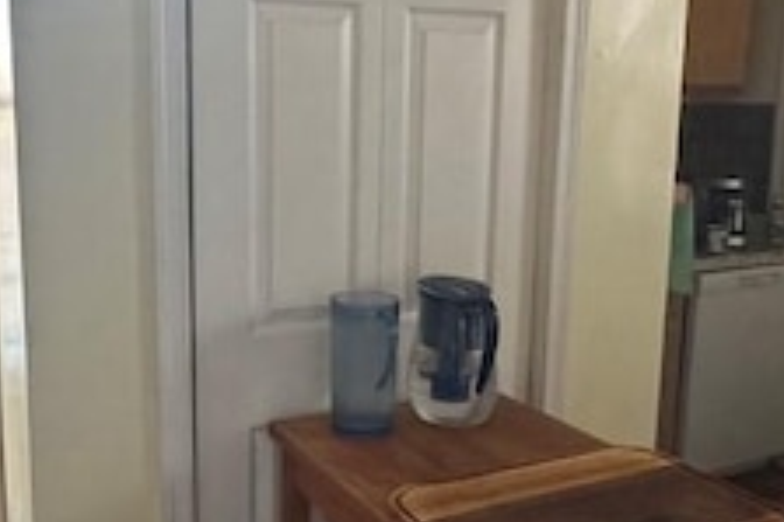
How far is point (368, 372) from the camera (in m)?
1.531
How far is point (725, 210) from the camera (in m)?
3.338
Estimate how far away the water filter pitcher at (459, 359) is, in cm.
153.2
